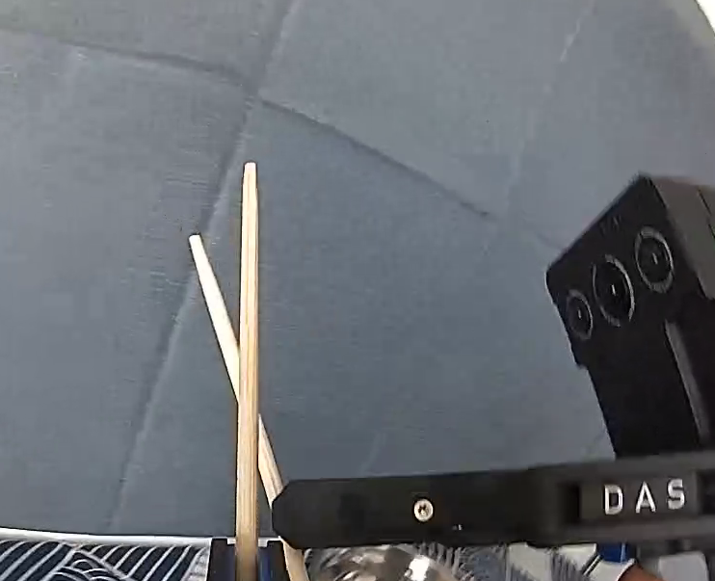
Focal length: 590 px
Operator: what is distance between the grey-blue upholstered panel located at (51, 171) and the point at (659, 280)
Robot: 257 millimetres
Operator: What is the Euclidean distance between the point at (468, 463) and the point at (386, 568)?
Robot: 132 millimetres
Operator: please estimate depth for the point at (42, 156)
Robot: 250 millimetres
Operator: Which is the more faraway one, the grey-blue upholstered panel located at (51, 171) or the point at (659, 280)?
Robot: the grey-blue upholstered panel located at (51, 171)
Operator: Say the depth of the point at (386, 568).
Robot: 460 millimetres
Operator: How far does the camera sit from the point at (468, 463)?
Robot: 538 millimetres
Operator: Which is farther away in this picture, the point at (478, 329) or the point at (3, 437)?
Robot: the point at (478, 329)
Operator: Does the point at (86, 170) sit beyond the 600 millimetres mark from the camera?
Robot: no
